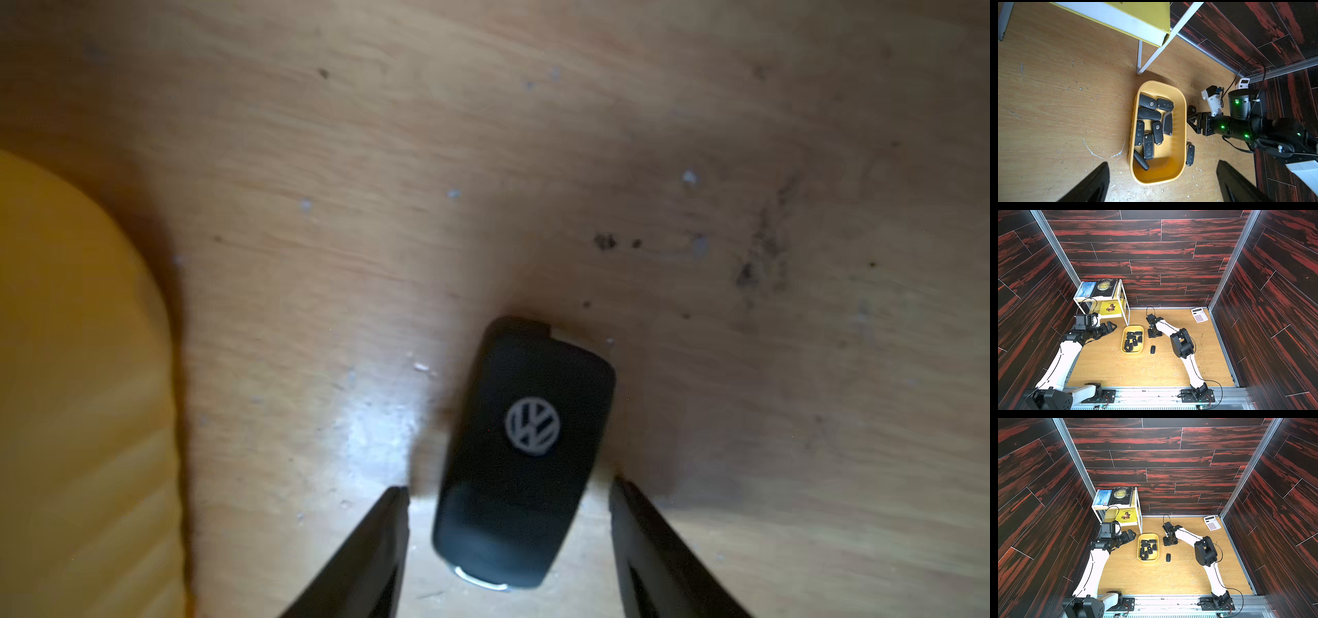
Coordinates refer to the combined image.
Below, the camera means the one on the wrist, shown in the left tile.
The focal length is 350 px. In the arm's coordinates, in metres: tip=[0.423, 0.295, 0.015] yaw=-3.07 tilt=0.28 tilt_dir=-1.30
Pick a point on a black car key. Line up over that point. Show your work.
Black car key: at (528, 445)
Where the gripper would land: (503, 502)
Offset right in the image ≈ 0.007 m
Offset up in the image ≈ 0.025 m
Image right, in the arm's axes = (cos(yaw), sin(yaw)) = (cos(-3.07), sin(-3.07)) = (-0.997, -0.072)
Image up, in the arm's axes = (-sin(yaw), cos(yaw)) = (0.072, -0.997)
Move = offset right × image right + offset up × image up = 0.007 × (-0.997, -0.072) + 0.025 × (0.072, -0.997) = (-0.005, -0.025) m
Goal = tip + move = (0.423, 0.295) + (-0.005, -0.025) = (0.418, 0.270) m
Length of the move = √((-0.005)² + (-0.025)²) = 0.025 m
Lined up before the move (within 0.02 m)? 0.025 ≥ 0.02, so no
